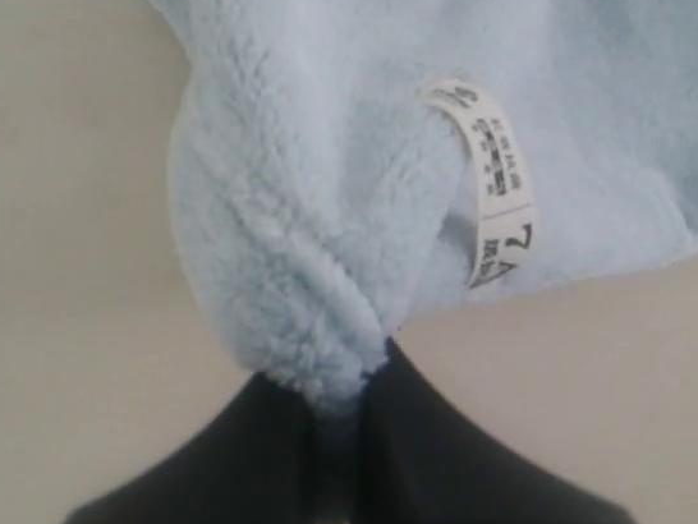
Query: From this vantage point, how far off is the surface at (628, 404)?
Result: 276 millimeters
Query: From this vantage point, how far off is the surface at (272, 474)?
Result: 66 millimeters
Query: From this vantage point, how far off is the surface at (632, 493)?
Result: 286 millimeters
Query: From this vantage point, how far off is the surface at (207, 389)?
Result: 236 millimeters
